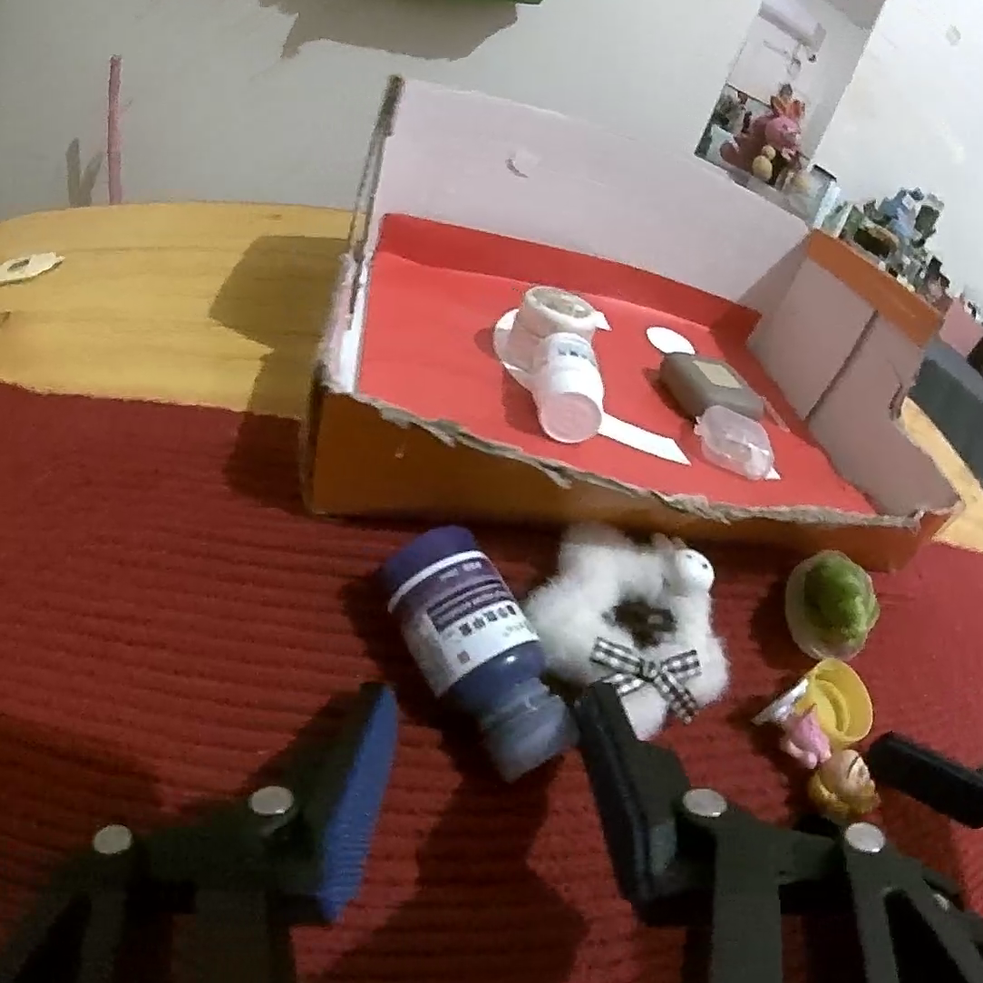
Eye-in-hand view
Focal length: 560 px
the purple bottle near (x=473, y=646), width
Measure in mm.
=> I'd put it at 26 millimeters.
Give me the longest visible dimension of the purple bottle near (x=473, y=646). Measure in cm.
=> It's 5.7 centimeters long.
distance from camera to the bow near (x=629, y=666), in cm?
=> Estimated at 13.2 centimeters.
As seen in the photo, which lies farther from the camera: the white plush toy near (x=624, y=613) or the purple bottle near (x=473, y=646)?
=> The white plush toy is deeper.
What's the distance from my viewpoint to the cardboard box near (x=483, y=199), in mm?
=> It's about 261 millimeters away.
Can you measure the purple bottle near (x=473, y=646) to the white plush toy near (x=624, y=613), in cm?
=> Estimated: 4.8 centimeters.
